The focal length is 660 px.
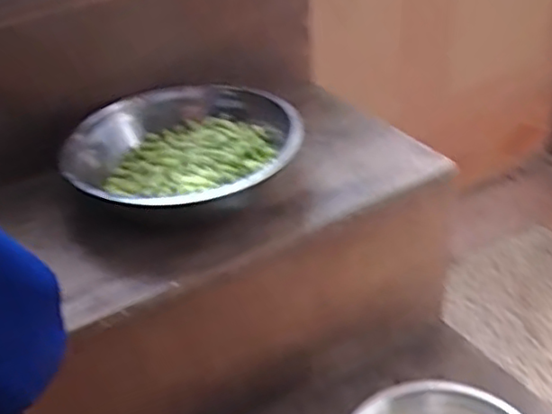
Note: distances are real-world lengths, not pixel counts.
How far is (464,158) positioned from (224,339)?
0.877 meters

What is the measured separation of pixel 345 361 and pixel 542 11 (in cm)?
91.8

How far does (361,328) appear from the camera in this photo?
76.4 cm

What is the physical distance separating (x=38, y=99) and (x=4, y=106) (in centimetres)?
3.9

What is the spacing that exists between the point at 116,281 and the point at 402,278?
0.330 metres

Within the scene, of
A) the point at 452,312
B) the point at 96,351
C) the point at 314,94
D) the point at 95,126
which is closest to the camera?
the point at 96,351

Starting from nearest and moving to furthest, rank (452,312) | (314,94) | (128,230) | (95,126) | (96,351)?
(96,351) → (128,230) → (95,126) → (314,94) → (452,312)

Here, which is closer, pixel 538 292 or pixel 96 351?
pixel 96 351

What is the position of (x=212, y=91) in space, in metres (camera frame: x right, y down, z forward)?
(-0.072, -0.133, 0.750)

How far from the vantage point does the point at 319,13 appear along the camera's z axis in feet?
3.618

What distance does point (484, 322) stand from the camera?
120.3 cm

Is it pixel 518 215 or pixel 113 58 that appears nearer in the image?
pixel 113 58

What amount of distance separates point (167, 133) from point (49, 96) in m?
0.149

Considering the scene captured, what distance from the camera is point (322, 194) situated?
70.2 centimetres

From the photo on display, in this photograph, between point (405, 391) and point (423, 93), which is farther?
point (423, 93)

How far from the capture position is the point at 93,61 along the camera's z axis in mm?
759

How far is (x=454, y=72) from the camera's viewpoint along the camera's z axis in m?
1.305

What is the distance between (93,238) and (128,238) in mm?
38

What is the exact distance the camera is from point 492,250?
134.3cm

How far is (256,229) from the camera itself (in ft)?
2.118

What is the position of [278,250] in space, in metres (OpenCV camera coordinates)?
(0.003, 0.042, 0.638)

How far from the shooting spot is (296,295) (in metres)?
0.687

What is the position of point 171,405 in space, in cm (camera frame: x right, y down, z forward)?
(-10.8, 20.5, 67.2)
